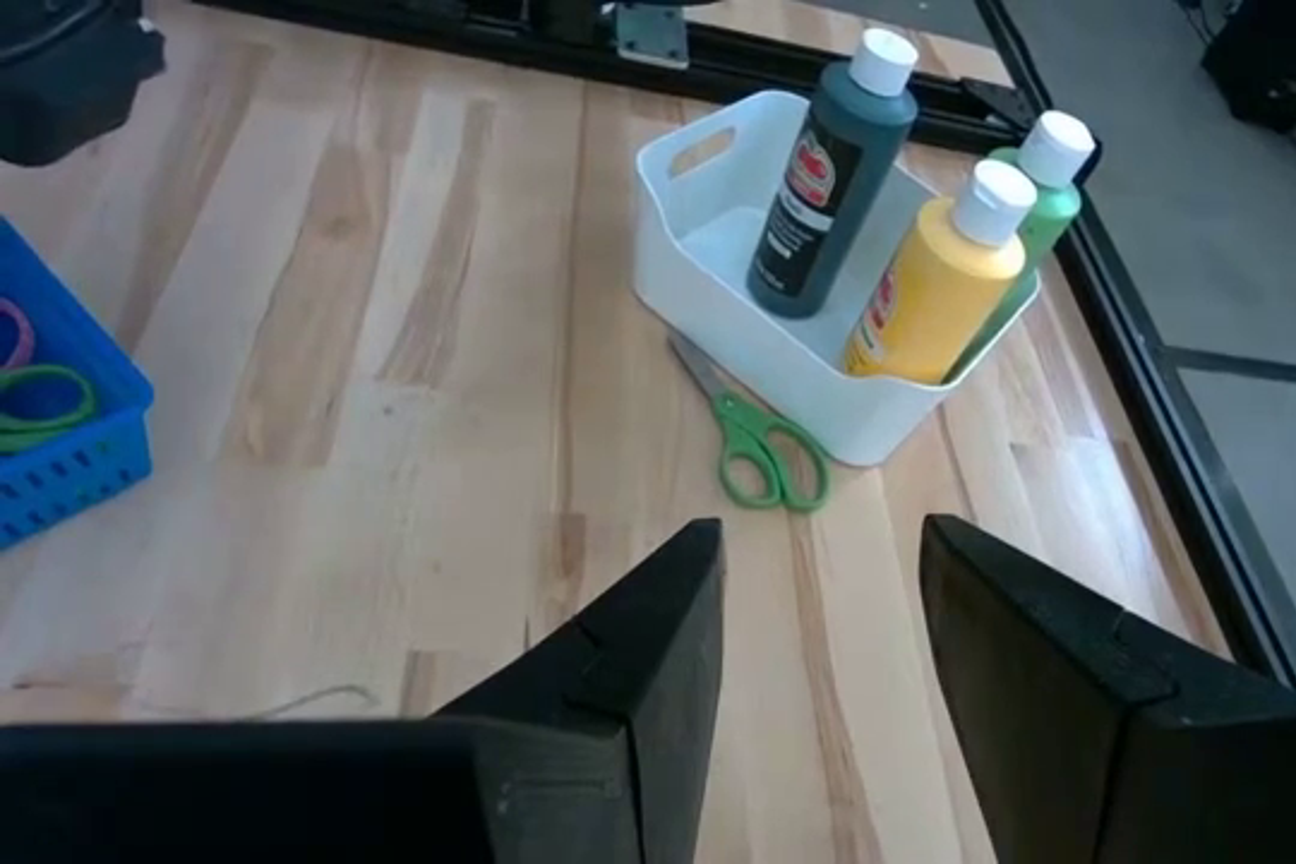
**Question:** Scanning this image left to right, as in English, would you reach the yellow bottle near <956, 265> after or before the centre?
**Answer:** After

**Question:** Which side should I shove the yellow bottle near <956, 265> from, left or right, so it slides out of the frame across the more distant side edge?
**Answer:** Right

